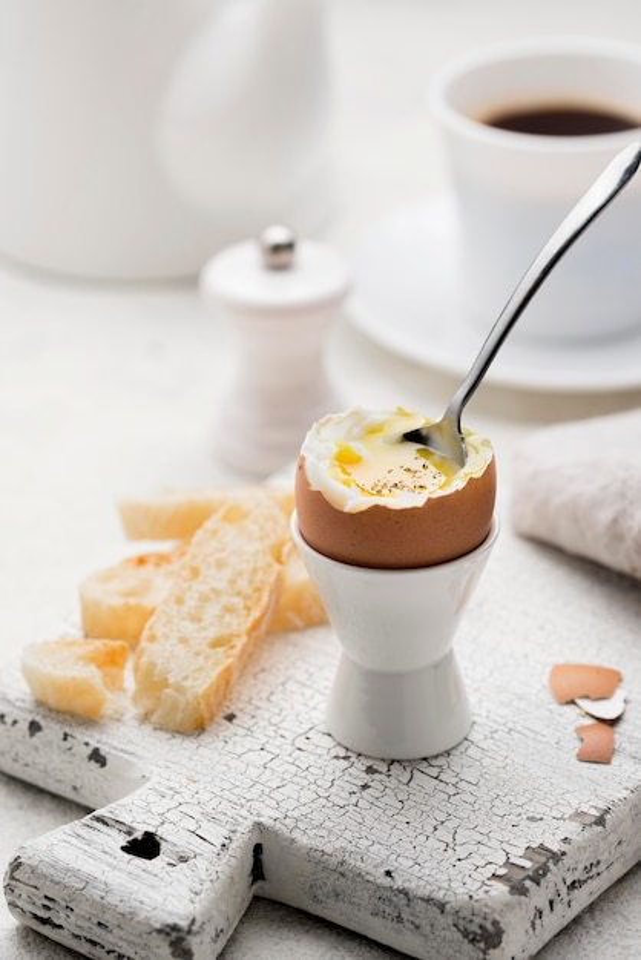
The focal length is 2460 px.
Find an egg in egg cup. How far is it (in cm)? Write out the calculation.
Location: (390, 589)
Edge pixels: (381, 414), (408, 758)
Span in pixels = sqrt((408 - 381)^2 + (758 - 414)^2) = 345 px
Physical span ≈ 8.1 cm
Distance from the camera = focal length * physical span / span in pixels = 2460 * 8.1 / 345 = 57.8 cm
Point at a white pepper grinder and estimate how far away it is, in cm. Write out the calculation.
Location: (275, 342)
Edge pixels: (262, 474), (284, 226)
Span in pixels = sqrt((284 - 262)^2 + (474 - 226)^2) = 249 px
Physical span ≈ 7.7 cm
Distance from the camera = focal length * physical span / span in pixels = 2460 * 7.7 / 249 = 76.1 cm
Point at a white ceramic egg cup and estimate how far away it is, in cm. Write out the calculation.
Location: (396, 652)
Edge pixels: (393, 569), (402, 759)
Span in pixels = sqrt((402 - 393)^2 + (759 - 569)^2) = 190 px
Physical span ≈ 4.6 cm
Distance from the camera = focal length * physical span / span in pixels = 2460 * 4.6 / 190 = 59.6 cm
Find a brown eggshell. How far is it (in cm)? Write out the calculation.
Location: (399, 525)
Edge pixels: (301, 529), (491, 520)
Span in pixels = sqrt((491 - 301)^2 + (529 - 520)^2) = 190 px
Physical span ≈ 4.3 cm
Distance from the camera = focal length * physical span / span in pixels = 2460 * 4.3 / 190 = 55.7 cm
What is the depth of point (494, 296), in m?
0.814
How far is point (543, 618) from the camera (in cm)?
64.9
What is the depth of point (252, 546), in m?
0.636
